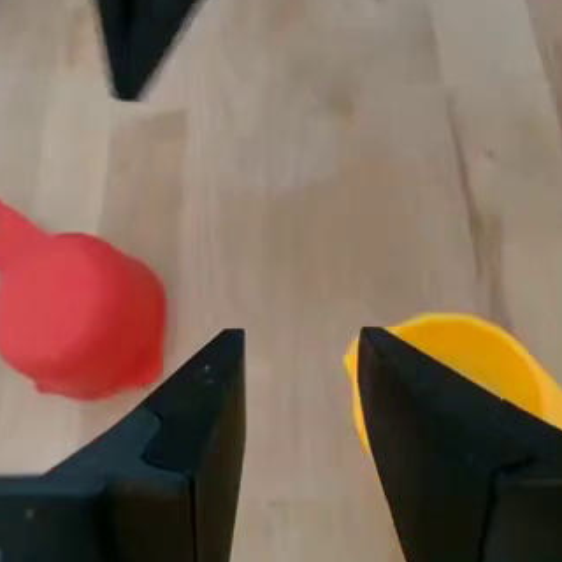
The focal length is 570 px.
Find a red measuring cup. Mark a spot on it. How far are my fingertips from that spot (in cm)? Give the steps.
Where the fingertips would meet: pixel (304, 354), depth ≈ 11.0 cm
Red measuring cup: pixel (78, 304), depth ≈ 24.2 cm
Ahead = object depth - fingertip depth = 24.2 - 11.0 = 13.2 cm
Right of the fingertips ≈ -8.4 cm
Down from the fingertips ≈ 0.2 cm
Total distance = sqrt(ahead^2 + right^2 + down^2) = sqrt(13.2^2 + (-8.4)^2 + 0.2^2) = 15.6 cm
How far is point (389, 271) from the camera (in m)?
0.257
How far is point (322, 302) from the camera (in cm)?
26.0
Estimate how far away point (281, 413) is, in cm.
24.6
